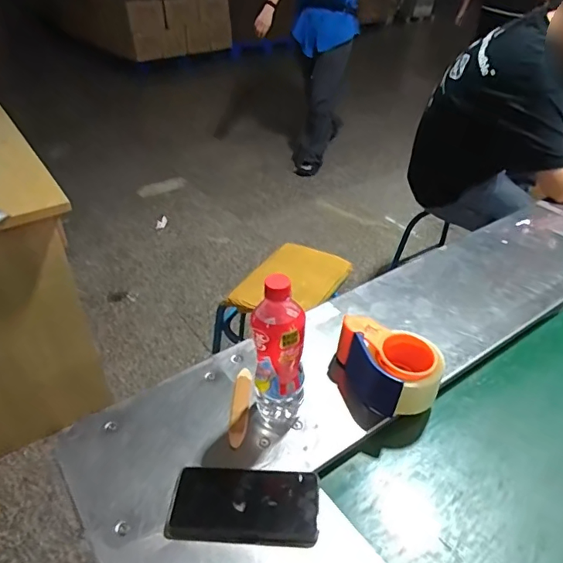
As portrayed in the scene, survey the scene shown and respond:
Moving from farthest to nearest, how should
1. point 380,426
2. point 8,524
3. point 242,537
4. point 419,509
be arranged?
1. point 8,524
2. point 380,426
3. point 419,509
4. point 242,537

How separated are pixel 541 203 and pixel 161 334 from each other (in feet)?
4.287

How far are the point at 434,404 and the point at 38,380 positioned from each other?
1208 millimetres

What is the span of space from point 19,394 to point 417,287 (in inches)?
46.81

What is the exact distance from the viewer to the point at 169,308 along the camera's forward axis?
1937 mm

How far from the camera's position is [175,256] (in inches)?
86.46

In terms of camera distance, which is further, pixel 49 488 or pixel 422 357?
pixel 49 488

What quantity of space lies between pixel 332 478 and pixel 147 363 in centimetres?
122.6

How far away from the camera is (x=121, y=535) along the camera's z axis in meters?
0.520

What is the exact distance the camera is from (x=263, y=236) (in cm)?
226.4

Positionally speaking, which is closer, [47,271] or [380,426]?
[380,426]

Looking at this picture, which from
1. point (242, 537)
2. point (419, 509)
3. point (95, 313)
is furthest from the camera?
point (95, 313)

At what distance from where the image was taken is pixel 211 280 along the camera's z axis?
2.051m

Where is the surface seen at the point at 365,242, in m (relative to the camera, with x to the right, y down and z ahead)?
(0.422, -0.197, 2.407)

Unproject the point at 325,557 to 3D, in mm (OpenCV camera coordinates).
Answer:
(46, 290, 502)

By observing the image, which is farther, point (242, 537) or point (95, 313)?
point (95, 313)

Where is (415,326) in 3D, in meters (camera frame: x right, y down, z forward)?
(0.225, 0.076, 0.800)

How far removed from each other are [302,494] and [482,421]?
0.290m

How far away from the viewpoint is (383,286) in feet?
2.902

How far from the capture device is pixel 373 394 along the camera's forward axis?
0.659 m

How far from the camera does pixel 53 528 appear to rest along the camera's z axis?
120.5cm

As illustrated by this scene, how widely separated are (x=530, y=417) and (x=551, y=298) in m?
0.276

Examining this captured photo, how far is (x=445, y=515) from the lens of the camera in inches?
22.21
